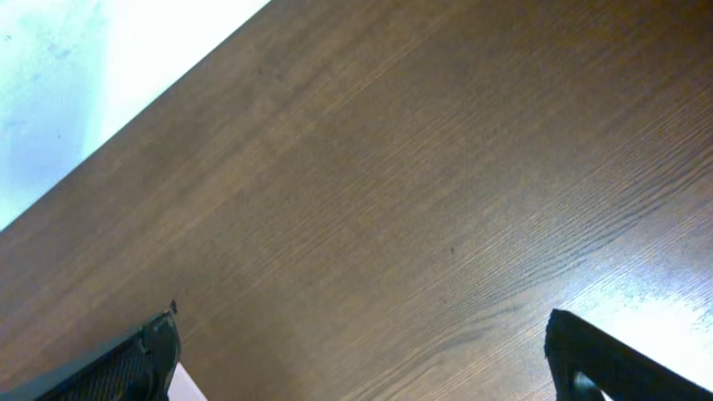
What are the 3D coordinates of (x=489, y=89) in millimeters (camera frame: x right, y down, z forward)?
(138, -111, 366)

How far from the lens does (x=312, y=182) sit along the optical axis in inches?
15.22

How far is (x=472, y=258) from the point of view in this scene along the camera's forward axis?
36.1 cm

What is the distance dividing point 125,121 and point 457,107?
1.235ft

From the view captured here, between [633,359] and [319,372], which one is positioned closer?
[633,359]

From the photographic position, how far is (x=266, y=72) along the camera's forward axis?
398 mm

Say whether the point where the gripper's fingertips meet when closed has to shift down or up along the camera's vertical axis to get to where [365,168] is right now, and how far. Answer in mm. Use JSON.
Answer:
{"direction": "up", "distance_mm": 67}

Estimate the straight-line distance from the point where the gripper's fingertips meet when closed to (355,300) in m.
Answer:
0.289

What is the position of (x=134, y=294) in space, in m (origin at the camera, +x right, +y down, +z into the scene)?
(-0.250, 0.109, 0.410)

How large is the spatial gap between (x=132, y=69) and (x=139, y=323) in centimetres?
28.0

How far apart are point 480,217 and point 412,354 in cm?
15.5

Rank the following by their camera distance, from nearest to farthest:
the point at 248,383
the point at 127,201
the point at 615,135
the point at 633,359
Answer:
the point at 633,359 < the point at 615,135 < the point at 248,383 < the point at 127,201

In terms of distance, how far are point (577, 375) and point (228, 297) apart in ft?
1.216

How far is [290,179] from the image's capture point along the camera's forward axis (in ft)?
1.279

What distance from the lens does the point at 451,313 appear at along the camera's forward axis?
36.2 cm

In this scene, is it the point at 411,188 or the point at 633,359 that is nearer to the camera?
the point at 633,359

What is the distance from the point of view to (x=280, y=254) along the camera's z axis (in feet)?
1.274

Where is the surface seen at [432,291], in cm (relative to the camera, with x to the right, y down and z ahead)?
(8.0, 9.3, 36.5)

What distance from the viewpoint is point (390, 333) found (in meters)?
0.369

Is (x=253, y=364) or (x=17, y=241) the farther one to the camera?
(x=17, y=241)

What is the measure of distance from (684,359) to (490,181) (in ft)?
0.784

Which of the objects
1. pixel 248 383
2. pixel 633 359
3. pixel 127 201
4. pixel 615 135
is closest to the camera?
pixel 633 359

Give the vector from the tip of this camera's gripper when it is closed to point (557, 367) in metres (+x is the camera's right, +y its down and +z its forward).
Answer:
(0.051, 0.007, -0.006)

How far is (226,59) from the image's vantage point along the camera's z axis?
1.331ft

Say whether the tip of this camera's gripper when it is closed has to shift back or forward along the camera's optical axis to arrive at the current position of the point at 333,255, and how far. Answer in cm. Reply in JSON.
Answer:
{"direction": "forward", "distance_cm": 28.6}

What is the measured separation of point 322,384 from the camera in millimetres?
376
